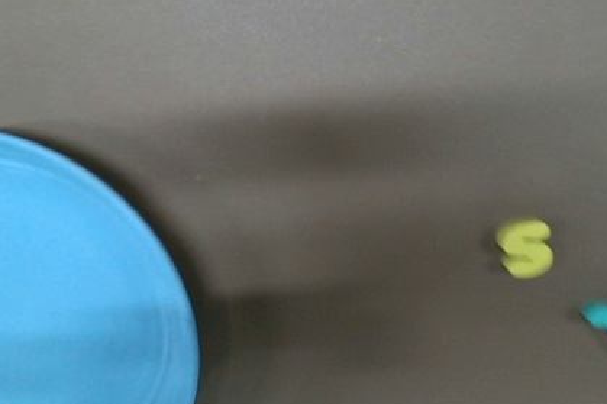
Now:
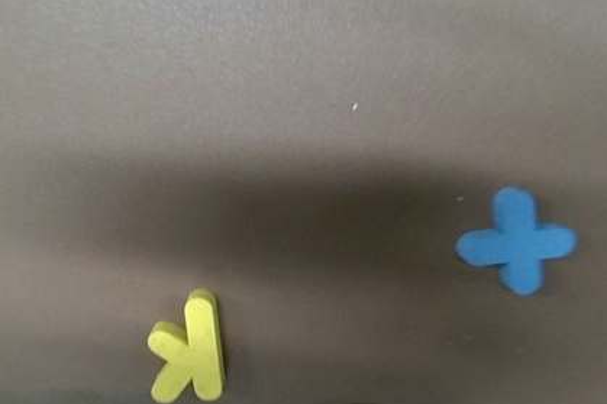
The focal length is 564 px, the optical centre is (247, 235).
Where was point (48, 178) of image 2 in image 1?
[585, 319]
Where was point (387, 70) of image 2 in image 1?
out of view
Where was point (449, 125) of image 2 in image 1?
out of view
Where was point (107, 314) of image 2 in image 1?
out of view
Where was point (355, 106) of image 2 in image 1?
out of view
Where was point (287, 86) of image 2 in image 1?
out of view
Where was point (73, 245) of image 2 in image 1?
[603, 354]
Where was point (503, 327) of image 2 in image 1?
out of view
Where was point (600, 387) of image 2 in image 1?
out of view
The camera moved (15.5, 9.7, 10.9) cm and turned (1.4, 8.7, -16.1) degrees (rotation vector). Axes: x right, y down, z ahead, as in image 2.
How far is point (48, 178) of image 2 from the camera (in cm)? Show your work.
In image 1: (585, 319)
Lens distortion: small
Corrected for the turn = (585, 319) rotated by (-1.4, -8.7, 16.1) degrees = (445, 400)
Shift in x = 445 − 48 = 397 px
Pixels from centre = 445 − 247 = 198 px
Depth = (focal length × move right − pixels from centre × move ahead) / shift = (564 × 15.5 − 198 × 10.9) / 397 = (8742 − 2158.2) / 397 = 6583.8 / 397 = 16.6 cm
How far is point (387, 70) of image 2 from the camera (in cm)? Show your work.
In image 1: out of view, so can't triangulate
Estimated depth ≈ 15.4 cm
